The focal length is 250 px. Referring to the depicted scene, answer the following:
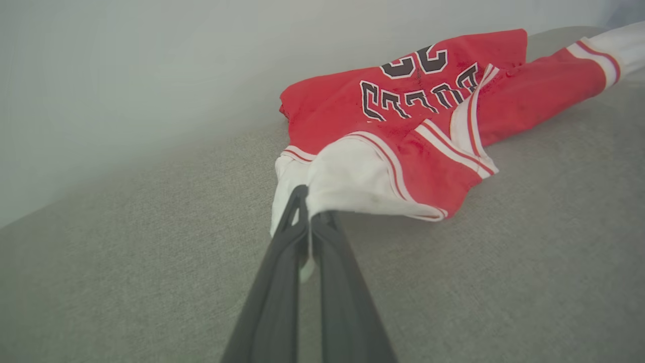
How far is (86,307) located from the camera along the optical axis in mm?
174

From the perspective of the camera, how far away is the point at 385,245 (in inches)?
7.39

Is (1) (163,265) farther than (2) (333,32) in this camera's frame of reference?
No

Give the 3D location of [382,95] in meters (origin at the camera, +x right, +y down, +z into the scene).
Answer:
(0.070, -0.089, 0.277)

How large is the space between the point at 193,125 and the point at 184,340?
35.9 centimetres

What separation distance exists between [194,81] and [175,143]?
4.98 inches

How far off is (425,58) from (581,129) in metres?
0.189

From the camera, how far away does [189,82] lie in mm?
377

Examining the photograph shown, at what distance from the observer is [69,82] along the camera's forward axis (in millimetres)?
319

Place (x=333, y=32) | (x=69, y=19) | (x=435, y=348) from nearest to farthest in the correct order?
(x=435, y=348) < (x=69, y=19) < (x=333, y=32)

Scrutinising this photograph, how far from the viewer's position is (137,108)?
0.375 meters

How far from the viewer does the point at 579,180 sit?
213 millimetres

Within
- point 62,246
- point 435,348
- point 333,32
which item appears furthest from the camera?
point 333,32

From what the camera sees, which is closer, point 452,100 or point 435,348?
point 435,348

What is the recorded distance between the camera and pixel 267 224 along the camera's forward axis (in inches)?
8.21

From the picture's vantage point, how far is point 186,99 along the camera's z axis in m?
0.395

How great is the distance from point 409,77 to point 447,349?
0.863 feet

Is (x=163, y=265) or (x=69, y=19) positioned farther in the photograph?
(x=69, y=19)

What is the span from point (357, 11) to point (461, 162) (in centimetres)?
31.5

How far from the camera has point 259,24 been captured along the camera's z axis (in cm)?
35.7

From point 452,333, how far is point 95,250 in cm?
28.6

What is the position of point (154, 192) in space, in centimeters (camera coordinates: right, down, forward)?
(-16.8, 1.9, 24.8)

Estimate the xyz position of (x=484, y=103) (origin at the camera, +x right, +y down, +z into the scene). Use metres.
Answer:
(0.171, -0.073, 0.252)
